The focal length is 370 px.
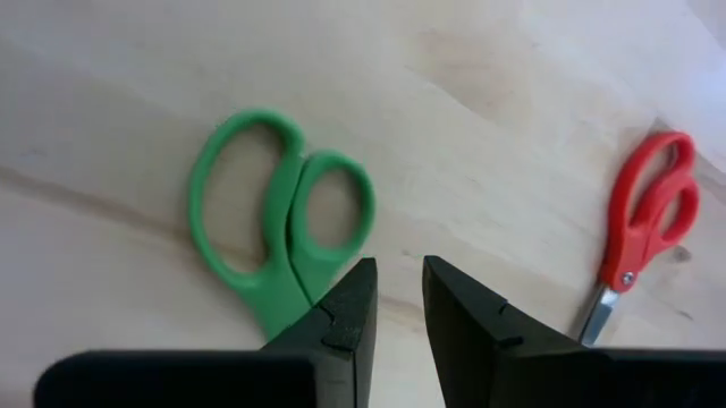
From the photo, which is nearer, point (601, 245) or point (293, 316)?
point (293, 316)

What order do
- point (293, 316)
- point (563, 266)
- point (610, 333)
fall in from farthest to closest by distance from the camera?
point (610, 333), point (563, 266), point (293, 316)

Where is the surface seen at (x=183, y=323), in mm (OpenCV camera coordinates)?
(-56, 35, 111)

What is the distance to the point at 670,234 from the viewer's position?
17.8 cm

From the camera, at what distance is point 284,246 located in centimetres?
11.5

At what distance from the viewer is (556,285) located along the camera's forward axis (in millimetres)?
162

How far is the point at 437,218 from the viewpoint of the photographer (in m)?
0.13

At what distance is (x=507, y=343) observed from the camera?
0.194 ft

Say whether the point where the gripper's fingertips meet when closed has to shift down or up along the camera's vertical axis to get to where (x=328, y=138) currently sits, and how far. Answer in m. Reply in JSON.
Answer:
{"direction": "up", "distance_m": 0.041}

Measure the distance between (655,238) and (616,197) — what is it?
0.03 meters

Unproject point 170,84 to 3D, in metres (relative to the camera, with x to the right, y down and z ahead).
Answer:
(-0.052, -0.033, 0.098)

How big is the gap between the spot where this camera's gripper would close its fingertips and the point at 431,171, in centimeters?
4.0

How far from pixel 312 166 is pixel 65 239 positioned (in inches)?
2.71

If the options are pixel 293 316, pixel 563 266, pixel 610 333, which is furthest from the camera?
pixel 610 333

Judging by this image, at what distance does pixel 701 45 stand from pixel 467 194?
0.13m

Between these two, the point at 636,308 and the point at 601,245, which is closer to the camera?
the point at 601,245

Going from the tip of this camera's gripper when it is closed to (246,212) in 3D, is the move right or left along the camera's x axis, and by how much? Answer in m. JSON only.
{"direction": "left", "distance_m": 0.046}

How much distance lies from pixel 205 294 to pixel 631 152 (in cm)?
18.0

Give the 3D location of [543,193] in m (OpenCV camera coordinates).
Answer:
(0.072, -0.006, 0.149)

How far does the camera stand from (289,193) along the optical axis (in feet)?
0.37

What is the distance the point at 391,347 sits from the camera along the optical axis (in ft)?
0.46

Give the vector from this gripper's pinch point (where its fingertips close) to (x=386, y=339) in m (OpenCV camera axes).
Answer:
(-0.003, 0.030, 0.027)

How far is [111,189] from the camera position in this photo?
0.320 ft

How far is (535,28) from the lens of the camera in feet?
0.43

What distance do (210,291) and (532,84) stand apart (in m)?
0.13

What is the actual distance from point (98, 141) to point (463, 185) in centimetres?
11.3

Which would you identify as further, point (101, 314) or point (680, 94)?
point (680, 94)
